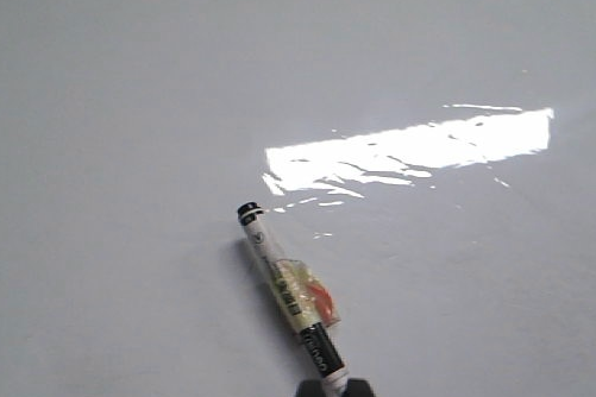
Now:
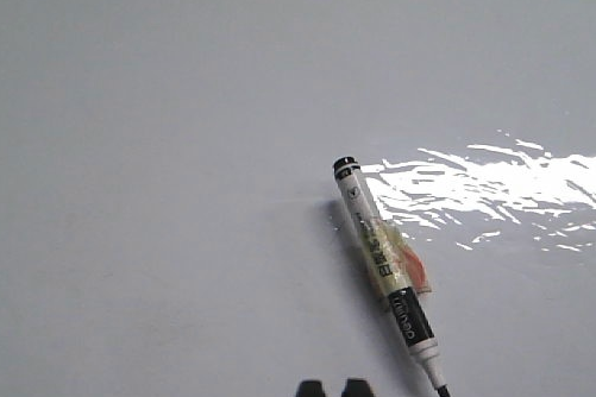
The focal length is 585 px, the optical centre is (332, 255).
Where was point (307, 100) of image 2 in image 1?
[209, 141]
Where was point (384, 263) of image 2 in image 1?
[293, 302]
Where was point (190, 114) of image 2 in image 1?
[93, 165]
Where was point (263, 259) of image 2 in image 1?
[180, 305]
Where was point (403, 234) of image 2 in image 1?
[309, 270]
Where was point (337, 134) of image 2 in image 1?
[241, 174]
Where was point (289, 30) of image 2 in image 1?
[185, 70]
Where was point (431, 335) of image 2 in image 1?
[341, 365]
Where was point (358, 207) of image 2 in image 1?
[264, 251]
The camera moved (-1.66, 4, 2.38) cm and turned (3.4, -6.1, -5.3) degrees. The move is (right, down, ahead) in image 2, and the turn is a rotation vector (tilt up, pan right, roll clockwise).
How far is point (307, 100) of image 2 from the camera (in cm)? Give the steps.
Same point in image 1: (209, 141)
Lens distortion: small
With the camera's turn undone = (209, 141) rotated by (-3.4, 6.1, 5.3) degrees = (283, 170)
Disparity in y = 170 - 100 = 70 px
Pixels from centre = 170 - 255 = -85 px
Depth = (focal length * move down - pixels from centre * move ahead) / disparity = (585 * 4 - (-85) * 2.38) / 70 = (2340 - (-202.3)) / 70 = 2542.3 / 70 = 36.3 cm
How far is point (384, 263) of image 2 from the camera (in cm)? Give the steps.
Same point in image 1: (293, 302)
Lens distortion: small
With the camera's turn undone = (293, 302) rotated by (-3.4, 6.1, 5.3) degrees = (349, 336)
Disparity in y = 336 - 263 = 73 px
Pixels from centre = 336 - 255 = 81 px
Depth = (focal length * move down - pixels from centre * move ahead) / disparity = (585 * 4 - 81 * 2.38) / 73 = (2340 - 192.78) / 73 = 2147.22 / 73 = 29.4 cm
